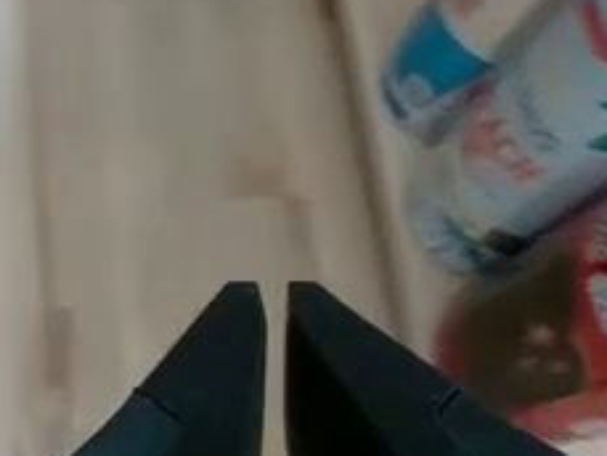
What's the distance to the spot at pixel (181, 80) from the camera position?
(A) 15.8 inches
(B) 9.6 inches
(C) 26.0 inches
A
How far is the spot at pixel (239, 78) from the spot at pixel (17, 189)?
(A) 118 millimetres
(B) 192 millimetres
A
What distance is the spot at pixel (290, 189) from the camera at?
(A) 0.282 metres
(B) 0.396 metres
B
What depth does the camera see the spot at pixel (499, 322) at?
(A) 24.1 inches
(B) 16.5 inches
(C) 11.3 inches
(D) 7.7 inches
C
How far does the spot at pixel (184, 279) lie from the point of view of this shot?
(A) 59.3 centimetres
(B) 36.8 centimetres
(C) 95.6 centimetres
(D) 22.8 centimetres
B
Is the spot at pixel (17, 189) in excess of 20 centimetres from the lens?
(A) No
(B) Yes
B
